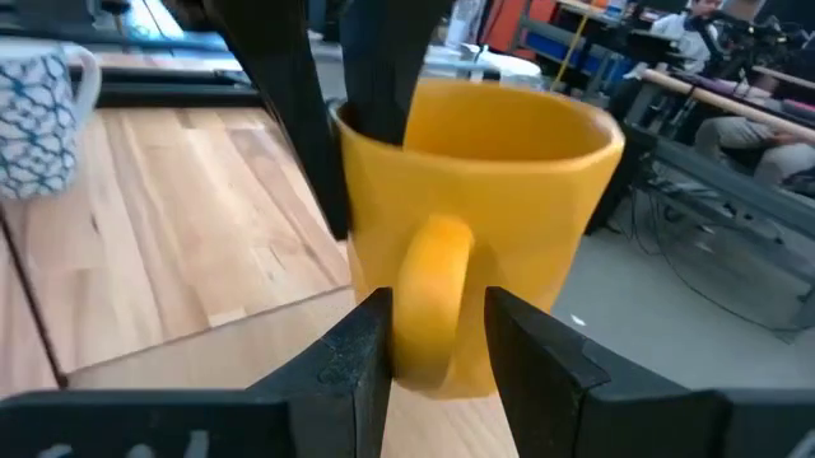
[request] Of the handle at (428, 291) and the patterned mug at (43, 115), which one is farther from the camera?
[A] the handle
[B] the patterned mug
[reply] B
